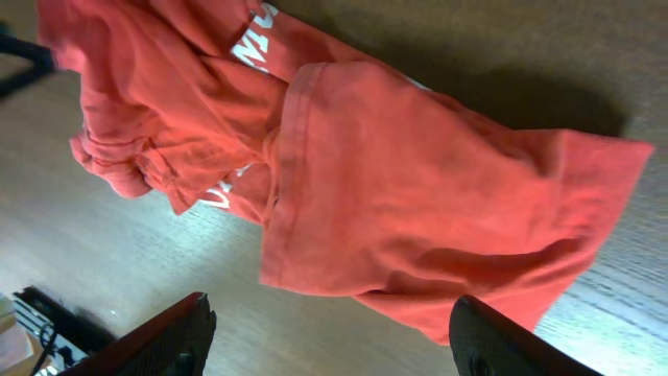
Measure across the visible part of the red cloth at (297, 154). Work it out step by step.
True size ~ 34.9 cm
Edges: (82, 76), (590, 262)
Size in pixels = sqrt((590 - 82)**2 + (262 - 76)**2) = 541 px
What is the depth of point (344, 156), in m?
0.193
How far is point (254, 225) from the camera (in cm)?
30.5
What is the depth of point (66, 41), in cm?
24.1
